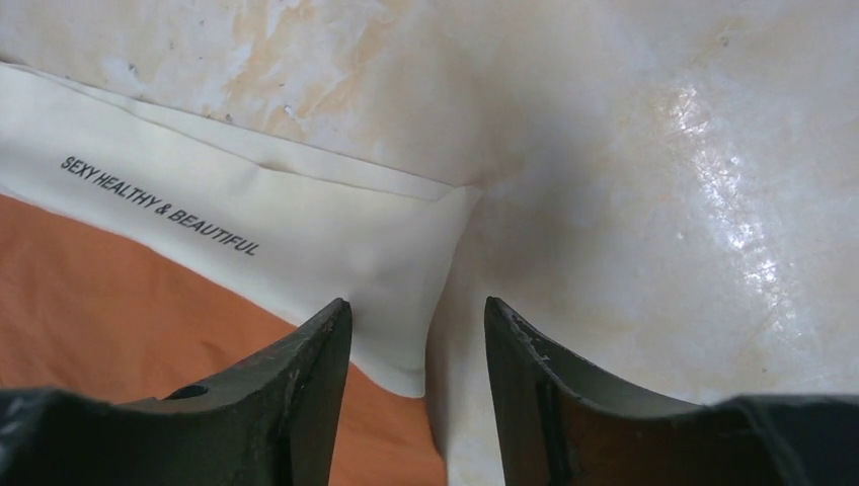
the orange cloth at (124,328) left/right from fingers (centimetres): left: 16
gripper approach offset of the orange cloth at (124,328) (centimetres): 4
